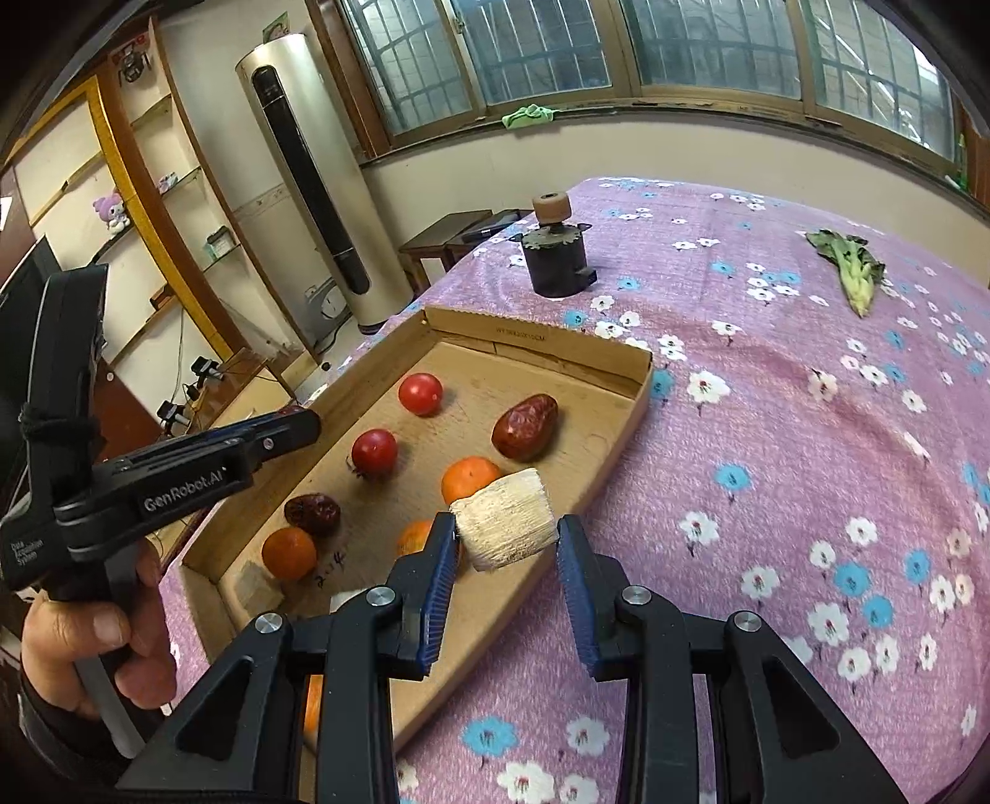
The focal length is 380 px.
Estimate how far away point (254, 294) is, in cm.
158.4
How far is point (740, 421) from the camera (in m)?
0.199
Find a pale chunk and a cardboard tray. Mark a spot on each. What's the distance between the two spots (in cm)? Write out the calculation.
Pale chunk: pixel (505, 526), depth ≈ 11.3 cm
Cardboard tray: pixel (625, 427), depth ≈ 18.5 cm
Difference in the image plane ≈ 6.8 cm
Depth difference = 18.5 - 11.3 = 7.2 cm
Total distance = √(difference in the image plane² + depth difference²) = √(6.8² + 7.2²) = 9.9 cm
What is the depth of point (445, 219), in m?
1.528
